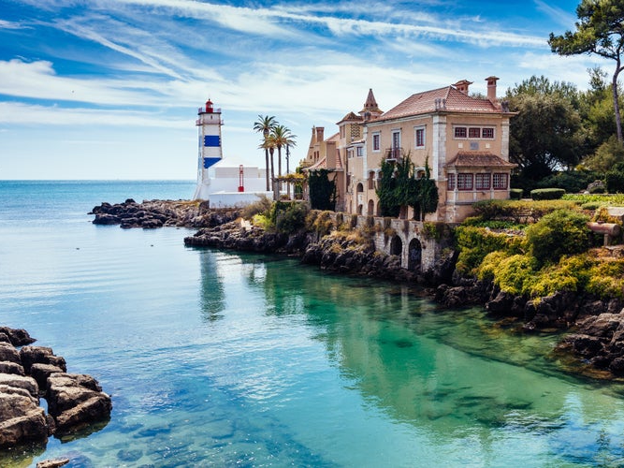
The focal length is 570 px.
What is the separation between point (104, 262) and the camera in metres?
64.1

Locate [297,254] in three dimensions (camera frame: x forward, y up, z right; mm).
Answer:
(65823, -2303, -1708)

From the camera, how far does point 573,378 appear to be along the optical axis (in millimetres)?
26322

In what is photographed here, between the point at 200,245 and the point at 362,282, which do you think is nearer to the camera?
the point at 362,282

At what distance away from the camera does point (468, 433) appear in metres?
22.1

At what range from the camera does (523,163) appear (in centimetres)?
6296

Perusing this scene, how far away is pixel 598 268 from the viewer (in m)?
33.8

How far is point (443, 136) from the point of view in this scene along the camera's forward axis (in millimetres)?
48124

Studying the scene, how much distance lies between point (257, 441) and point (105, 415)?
22.3 feet

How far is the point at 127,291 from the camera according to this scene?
160 feet

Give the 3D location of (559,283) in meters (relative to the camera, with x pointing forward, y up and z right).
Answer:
(34.13, -2.92, 14.76)

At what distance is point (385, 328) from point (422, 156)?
19.6 metres

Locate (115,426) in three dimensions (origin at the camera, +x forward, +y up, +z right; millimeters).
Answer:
(23030, -7686, -7852)

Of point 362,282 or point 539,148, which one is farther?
point 539,148

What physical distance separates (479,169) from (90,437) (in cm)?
3689

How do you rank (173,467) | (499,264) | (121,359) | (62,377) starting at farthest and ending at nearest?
(499,264) → (121,359) → (62,377) → (173,467)

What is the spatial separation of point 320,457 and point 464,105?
36471 millimetres

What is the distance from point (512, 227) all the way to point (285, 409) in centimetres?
2496

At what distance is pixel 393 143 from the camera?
5408cm

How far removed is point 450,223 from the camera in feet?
154

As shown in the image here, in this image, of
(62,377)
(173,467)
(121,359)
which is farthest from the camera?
(121,359)

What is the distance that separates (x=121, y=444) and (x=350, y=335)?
55.0 feet

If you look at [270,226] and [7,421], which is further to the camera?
[270,226]
